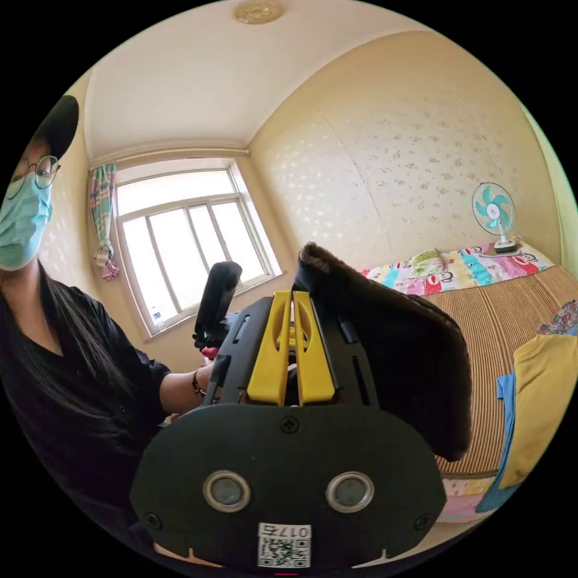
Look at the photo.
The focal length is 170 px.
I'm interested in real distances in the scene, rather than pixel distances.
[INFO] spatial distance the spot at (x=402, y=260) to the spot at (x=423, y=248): 0.8 ft
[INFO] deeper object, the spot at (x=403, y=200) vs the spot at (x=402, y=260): The spot at (x=402, y=260)
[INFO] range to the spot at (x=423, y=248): 4.0 ft
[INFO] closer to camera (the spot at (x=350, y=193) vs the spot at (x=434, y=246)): The spot at (x=434, y=246)
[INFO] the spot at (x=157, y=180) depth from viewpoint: 5.1 ft
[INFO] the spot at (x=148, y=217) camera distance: 4.9 ft
